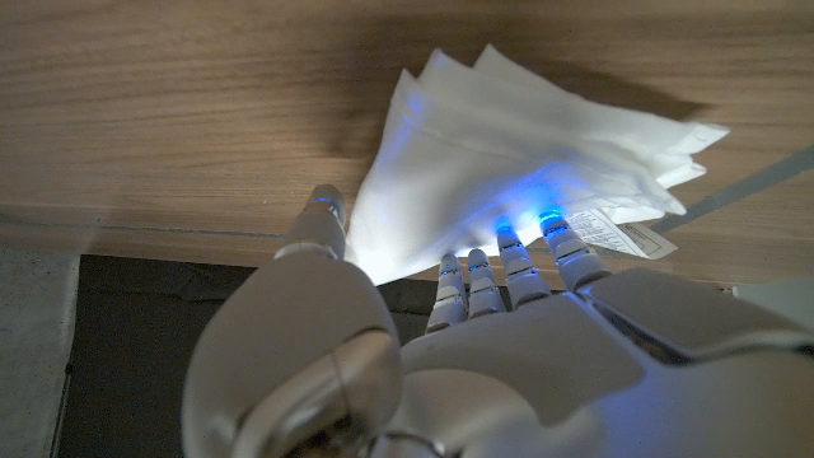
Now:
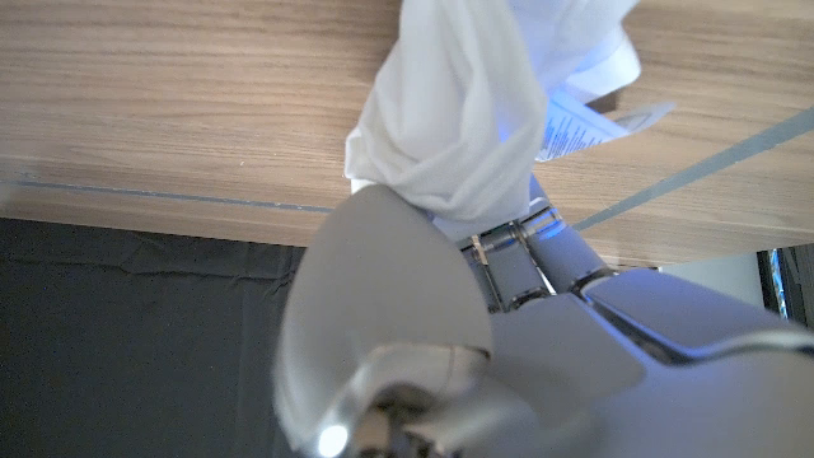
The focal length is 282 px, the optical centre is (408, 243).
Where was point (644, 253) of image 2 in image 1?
[707, 274]
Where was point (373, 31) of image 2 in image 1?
[357, 76]
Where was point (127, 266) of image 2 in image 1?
[183, 294]
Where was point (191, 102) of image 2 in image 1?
[212, 153]
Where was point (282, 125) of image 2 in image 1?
[293, 166]
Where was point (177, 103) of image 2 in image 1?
[201, 155]
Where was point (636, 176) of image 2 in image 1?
[673, 193]
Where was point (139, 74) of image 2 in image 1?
[166, 133]
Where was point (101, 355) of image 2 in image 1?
[159, 376]
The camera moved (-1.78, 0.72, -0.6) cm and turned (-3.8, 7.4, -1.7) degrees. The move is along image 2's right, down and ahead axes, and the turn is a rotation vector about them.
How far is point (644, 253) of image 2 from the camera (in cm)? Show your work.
In image 1: (707, 274)
Lens distortion: small
Without the rotation = (707, 274) rotated by (3.8, -7.4, 1.7) degrees = (637, 260)
Disparity in x = 637 - 644 = -7 px, too small to triangulate
Depth by eye ≈ 37.8 cm
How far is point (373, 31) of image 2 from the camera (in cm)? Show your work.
In image 1: (357, 76)
Lens distortion: small, but non-square pixels can throw off triangulation
Depth by eye ≈ 10.7 cm
